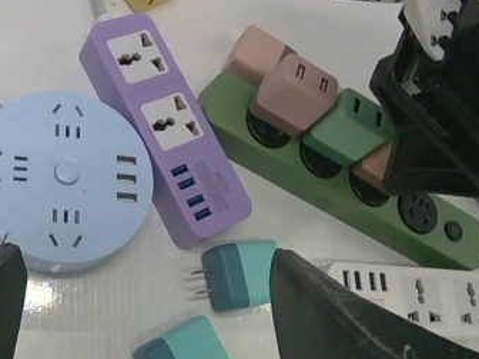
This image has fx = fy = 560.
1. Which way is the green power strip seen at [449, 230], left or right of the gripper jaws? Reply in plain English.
The green power strip seen at [449, 230] lies to the gripper's right.
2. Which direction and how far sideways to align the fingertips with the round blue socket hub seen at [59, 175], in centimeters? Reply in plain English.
The arm's lateral step to align the jaws with the round blue socket hub seen at [59, 175] is 5.7 cm left.
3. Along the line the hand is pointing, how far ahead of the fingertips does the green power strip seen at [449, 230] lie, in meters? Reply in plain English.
Only counting the approach direction, the green power strip seen at [449, 230] is forward of the fingertip plane by 0.165 m.
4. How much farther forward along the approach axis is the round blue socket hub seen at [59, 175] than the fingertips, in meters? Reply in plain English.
The along-axis distance from the fingertips to the round blue socket hub seen at [59, 175] works out to 0.130 m.
